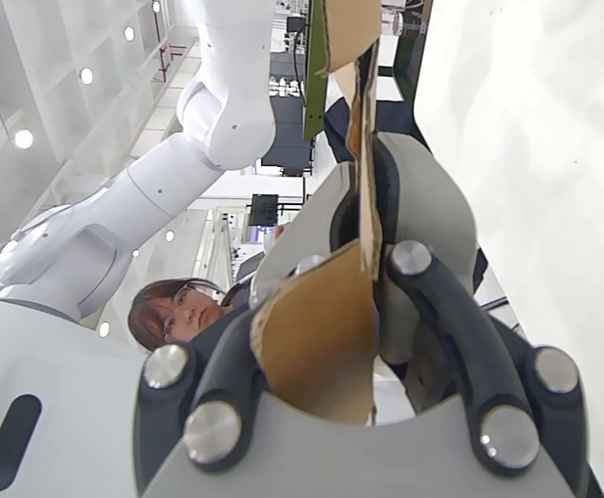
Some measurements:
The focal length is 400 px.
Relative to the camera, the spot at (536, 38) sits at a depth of 292 mm.
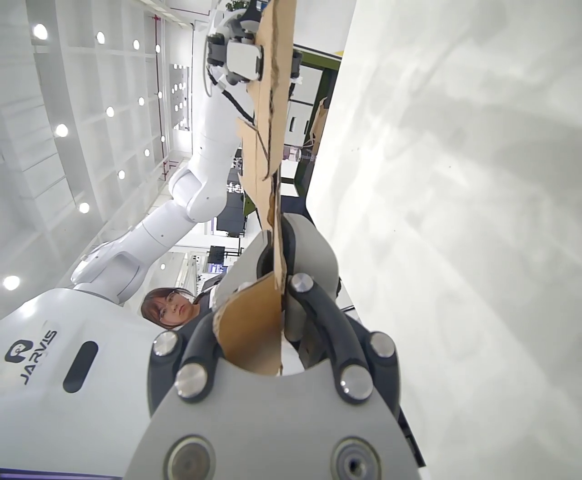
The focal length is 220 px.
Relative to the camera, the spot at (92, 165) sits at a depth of 4168 mm.
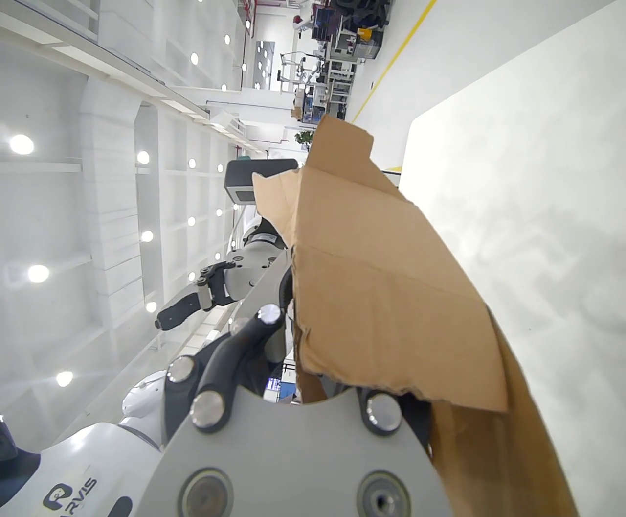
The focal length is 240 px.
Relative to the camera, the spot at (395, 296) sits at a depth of 72 mm.
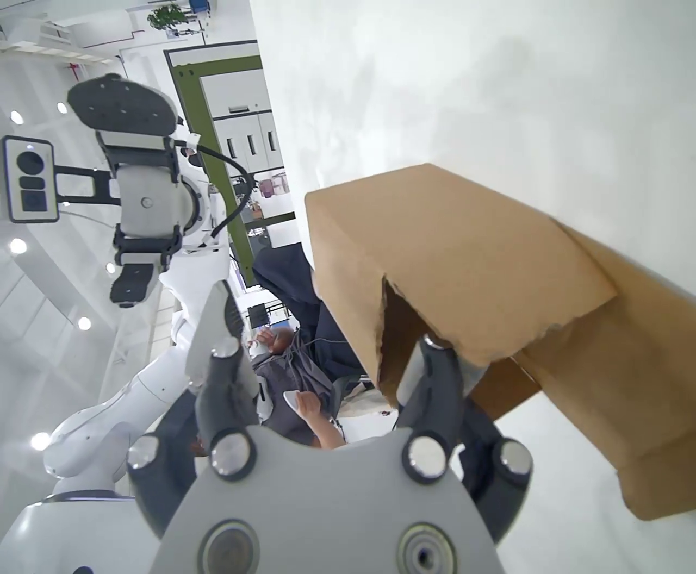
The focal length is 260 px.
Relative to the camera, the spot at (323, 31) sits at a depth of 208 mm.
